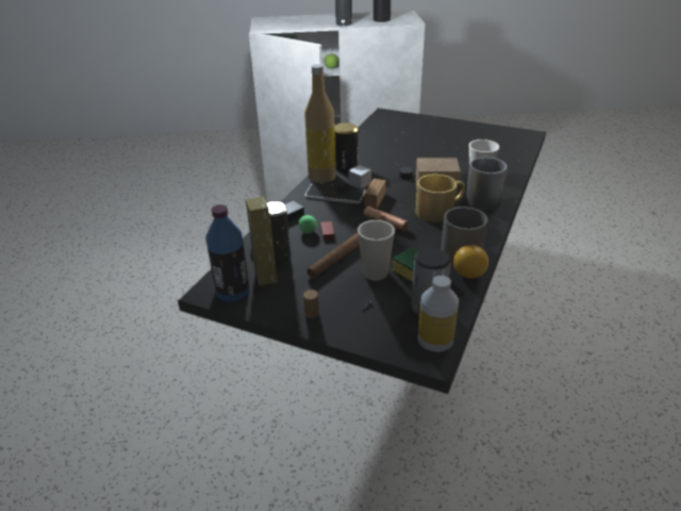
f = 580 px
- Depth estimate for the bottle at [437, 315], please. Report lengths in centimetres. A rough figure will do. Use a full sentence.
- The range from the camera to the bottle at [437, 315] is 98 cm.
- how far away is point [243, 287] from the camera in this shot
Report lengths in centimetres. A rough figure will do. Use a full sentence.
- Point [243, 287] sits 115 cm from the camera.
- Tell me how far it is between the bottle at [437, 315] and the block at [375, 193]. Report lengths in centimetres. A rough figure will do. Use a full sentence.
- Between the bottle at [437, 315] and the block at [375, 193], the distance is 52 cm.
